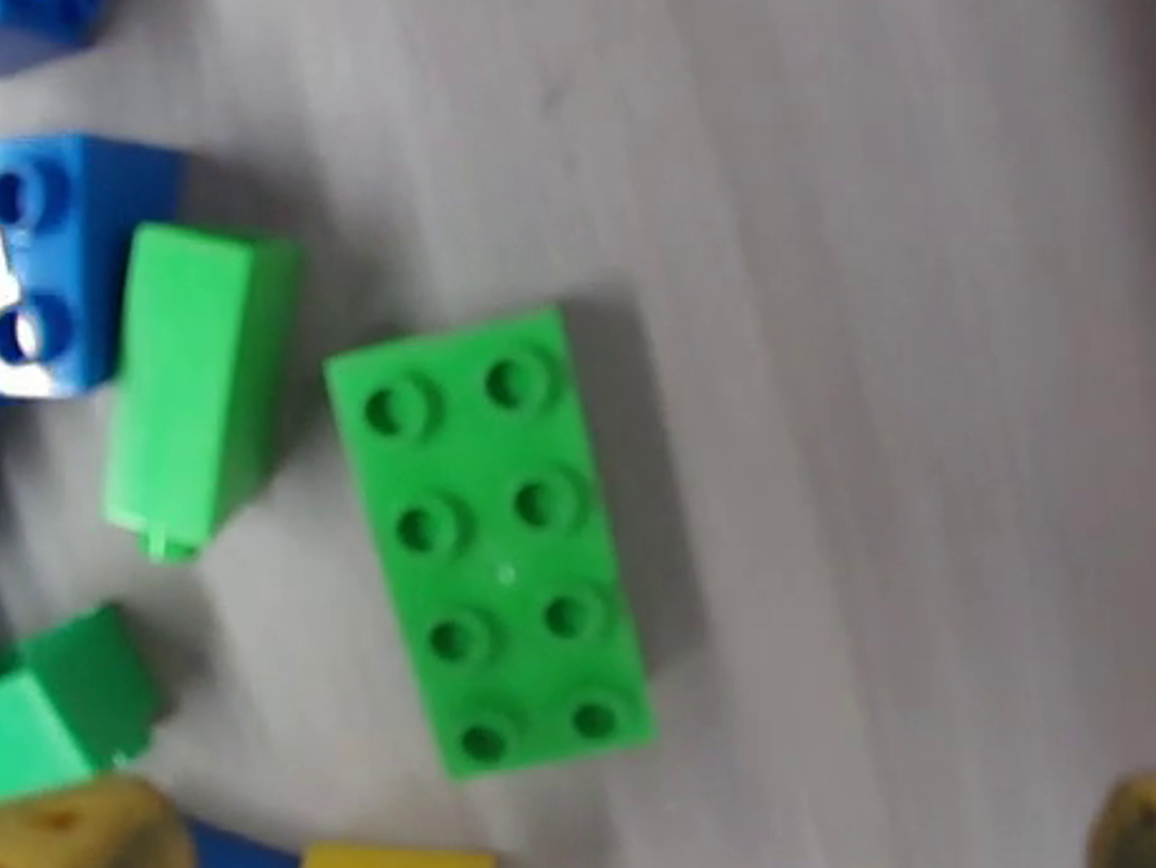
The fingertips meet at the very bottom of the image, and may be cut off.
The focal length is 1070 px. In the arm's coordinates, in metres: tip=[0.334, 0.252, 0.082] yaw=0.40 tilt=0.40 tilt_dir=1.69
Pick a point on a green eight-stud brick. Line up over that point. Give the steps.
Green eight-stud brick: at (488, 546)
Where the gripper would land: (623, 655)
Gap right in the image ≈ -0.017 m
Gap up in the image ≈ 0.016 m
Image right, in the arm's axes = (cos(yaw), sin(yaw)) = (cos(0.40), sin(0.40)) = (0.921, 0.389)
Image up, in the arm's axes = (-sin(yaw), cos(yaw)) = (-0.389, 0.921)
Move = gap right · image right + gap up · image up = -0.017 · (0.921, 0.389) + 0.016 · (-0.389, 0.921) = (-0.022, 0.008) m
Goal = tip + move = (0.334, 0.252) + (-0.022, 0.008) = (0.312, 0.260) m
Length of the move = √((-0.022)² + 0.008²) = 0.023 m
Lined up before the move (within 0.02 m)? 0.023 ≥ 0.02, so no
